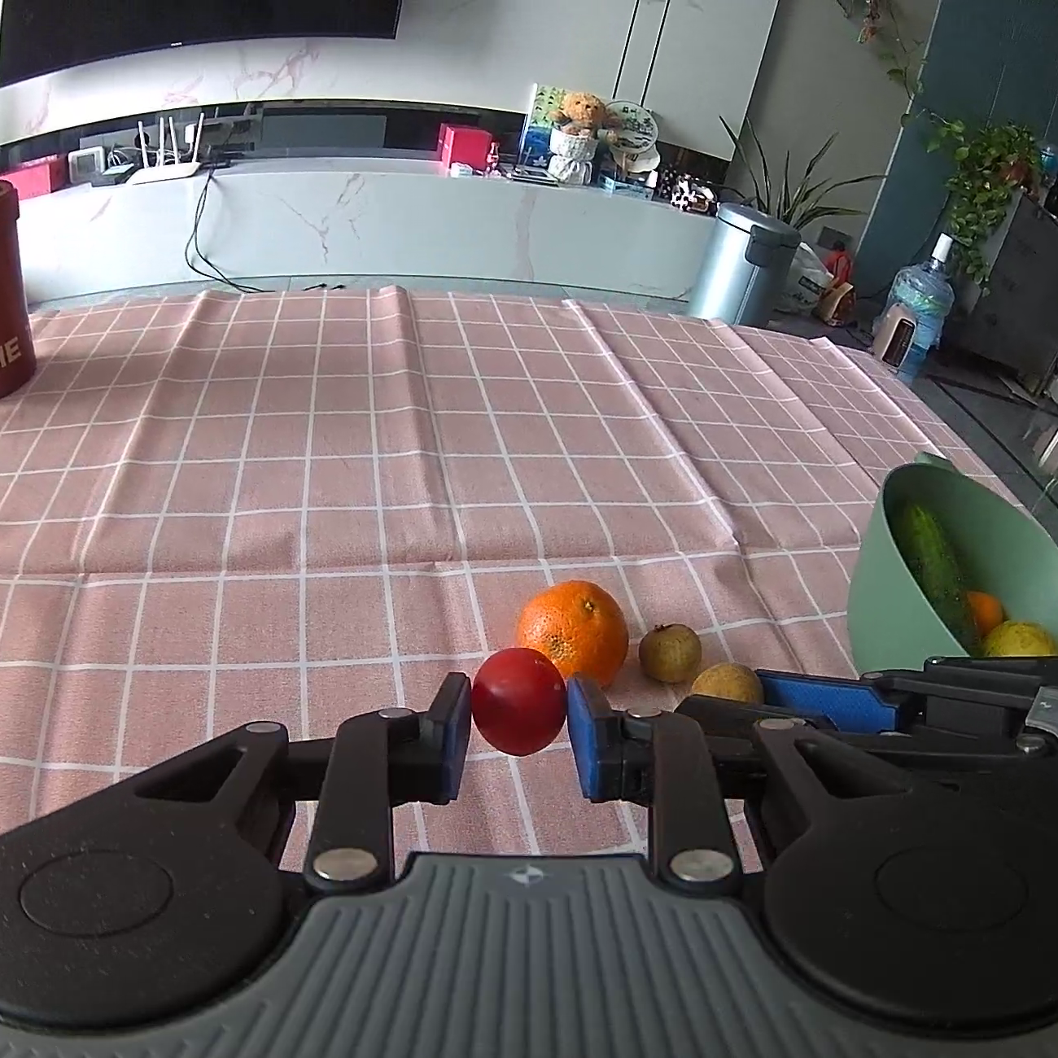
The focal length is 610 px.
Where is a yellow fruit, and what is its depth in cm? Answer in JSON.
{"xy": [669, 652], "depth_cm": 24.7}
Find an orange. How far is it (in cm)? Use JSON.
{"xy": [574, 622], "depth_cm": 23.2}
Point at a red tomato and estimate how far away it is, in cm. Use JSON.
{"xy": [520, 699], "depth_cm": 14.4}
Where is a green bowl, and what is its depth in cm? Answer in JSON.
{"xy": [1008, 556], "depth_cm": 30.4}
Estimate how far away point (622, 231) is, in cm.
163.5
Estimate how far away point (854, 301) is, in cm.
205.2
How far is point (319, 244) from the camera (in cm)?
143.1
